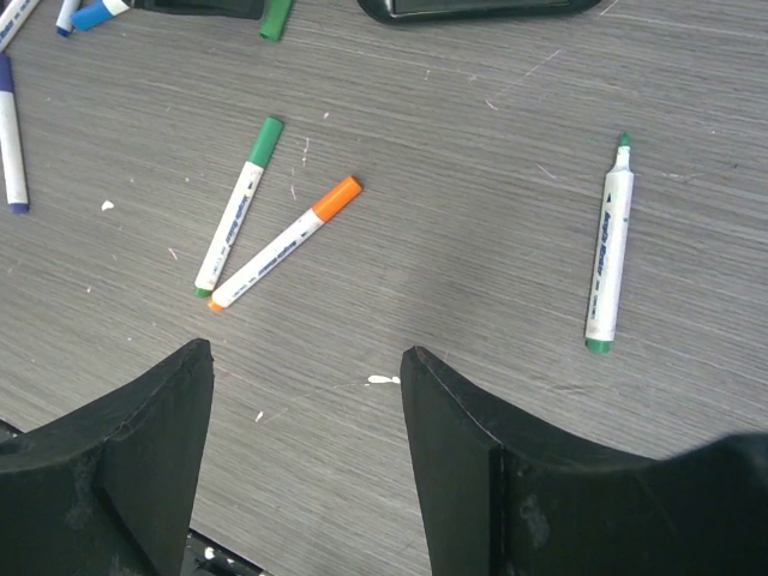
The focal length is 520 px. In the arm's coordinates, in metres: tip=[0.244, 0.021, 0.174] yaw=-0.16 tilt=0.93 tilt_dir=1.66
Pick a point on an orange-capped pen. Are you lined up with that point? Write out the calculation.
Orange-capped pen: at (348, 189)
Where the gripper would land if lowered vertically: (395, 328)
Error right in the image ≈ -0.025 m
Error up in the image ≈ 0.082 m
Image right, in the arm's axes = (cos(yaw), sin(yaw)) = (cos(-0.16), sin(-0.16)) = (0.987, -0.159)
Image up, in the arm's axes = (-sin(yaw), cos(yaw)) = (0.159, 0.987)
Move = error right · image right + error up · image up = -0.025 · (0.987, -0.159) + 0.082 · (0.159, 0.987) = (-0.012, 0.085) m
New position = tip + move = (0.244, 0.021) + (-0.012, 0.085) = (0.232, 0.106) m
Distance to move = √((-0.012)² + 0.085²) = 0.086 m
Lined up (within 0.02 m)? 0.086 ≥ 0.02, so no
